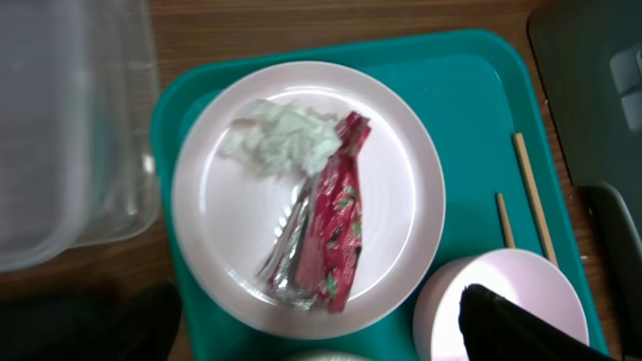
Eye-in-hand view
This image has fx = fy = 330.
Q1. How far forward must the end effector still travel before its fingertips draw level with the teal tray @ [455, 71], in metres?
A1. about 0.224 metres

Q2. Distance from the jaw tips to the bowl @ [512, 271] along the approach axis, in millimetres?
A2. about 116 millimetres

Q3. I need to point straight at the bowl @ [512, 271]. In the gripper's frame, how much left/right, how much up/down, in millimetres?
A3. right 142 millimetres; down 93 millimetres

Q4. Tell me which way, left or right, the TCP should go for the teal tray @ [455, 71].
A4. right

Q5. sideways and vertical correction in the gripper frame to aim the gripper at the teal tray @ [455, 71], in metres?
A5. right 0.116 metres; up 0.034 metres

